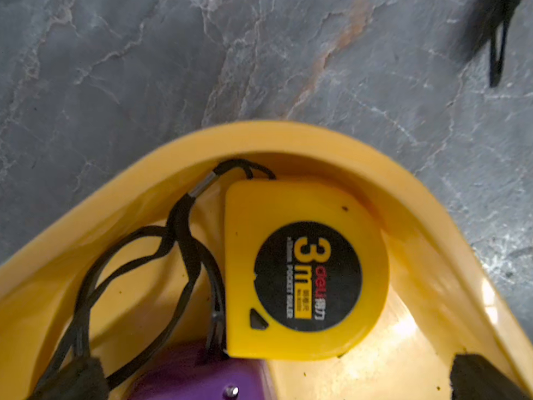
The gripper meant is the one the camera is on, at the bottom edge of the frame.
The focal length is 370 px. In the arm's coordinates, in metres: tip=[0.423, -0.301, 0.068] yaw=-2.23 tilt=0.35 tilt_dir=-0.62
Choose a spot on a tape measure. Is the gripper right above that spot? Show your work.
Tape measure: pixel (307, 262)
Spot straight below the gripper: (269, 324)
Error right in the image ~ 0.013 m
Error up in the image ~ 0.020 m
Image right, in the arm's axes = (cos(yaw), sin(yaw)) = (cos(-2.23), sin(-2.23)) = (-0.612, -0.790)
Image up, in the arm's axes = (-sin(yaw), cos(yaw)) = (0.790, -0.612)
Move = error right * image right + error up * image up = 0.013 * (-0.612, -0.790) + 0.020 * (0.790, -0.612) = (0.008, -0.023) m
Goal = tip + move = (0.423, -0.301) + (0.008, -0.023) = (0.431, -0.324) m
Length of the move = sqrt(0.008**2 + (-0.023)**2) = 0.024 m
Lined up (within 0.02 m)? 0.024 >= 0.02, so no
